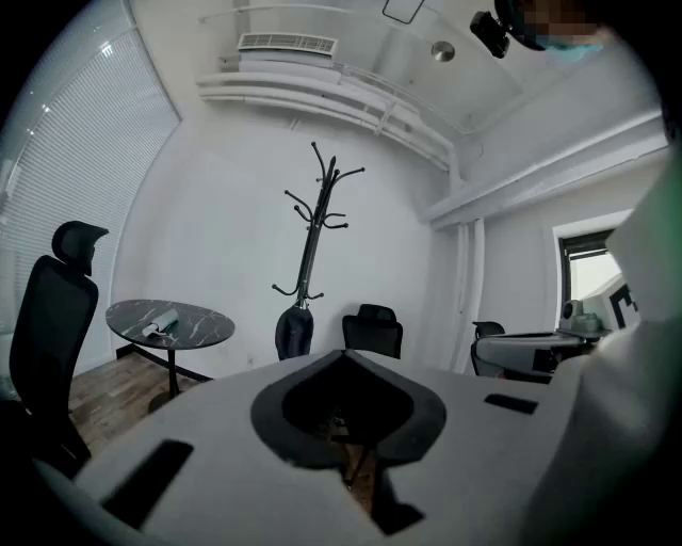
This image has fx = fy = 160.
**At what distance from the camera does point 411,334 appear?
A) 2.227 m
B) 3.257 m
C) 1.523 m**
C)

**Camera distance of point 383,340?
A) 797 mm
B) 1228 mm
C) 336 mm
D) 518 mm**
B)

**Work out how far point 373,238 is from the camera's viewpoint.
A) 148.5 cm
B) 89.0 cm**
A)

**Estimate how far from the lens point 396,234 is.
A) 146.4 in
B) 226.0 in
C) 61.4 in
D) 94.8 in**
C)

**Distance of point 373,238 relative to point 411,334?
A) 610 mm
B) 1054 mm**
B)

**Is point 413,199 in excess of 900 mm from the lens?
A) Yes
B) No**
A)

